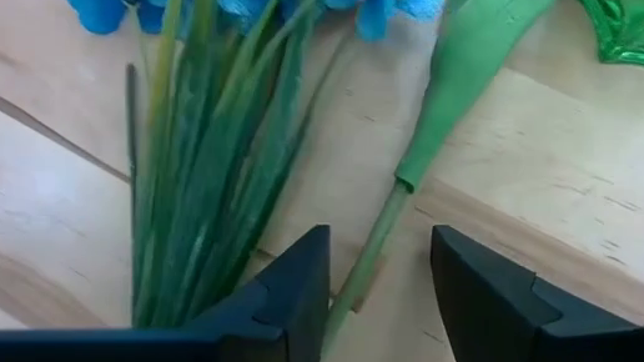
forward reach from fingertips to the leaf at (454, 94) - 16 mm
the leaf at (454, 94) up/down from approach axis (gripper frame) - Up by 38 mm
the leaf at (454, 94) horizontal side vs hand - Right
